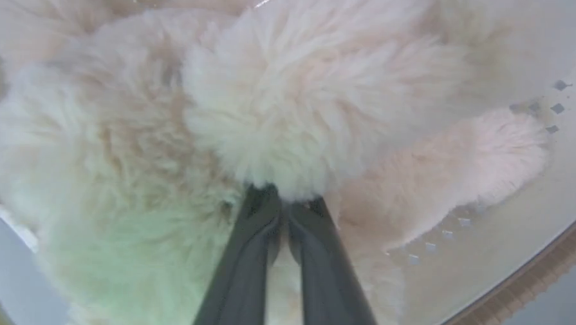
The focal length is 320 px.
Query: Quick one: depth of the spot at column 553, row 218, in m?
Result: ~0.153 m
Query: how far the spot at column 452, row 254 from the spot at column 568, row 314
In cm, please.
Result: ~28.1 cm
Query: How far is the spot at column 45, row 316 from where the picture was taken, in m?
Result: ~0.295 m
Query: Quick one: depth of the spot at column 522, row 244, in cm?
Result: ~15.3 cm
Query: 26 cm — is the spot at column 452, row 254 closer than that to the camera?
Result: yes
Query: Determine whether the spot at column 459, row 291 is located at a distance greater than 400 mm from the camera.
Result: no
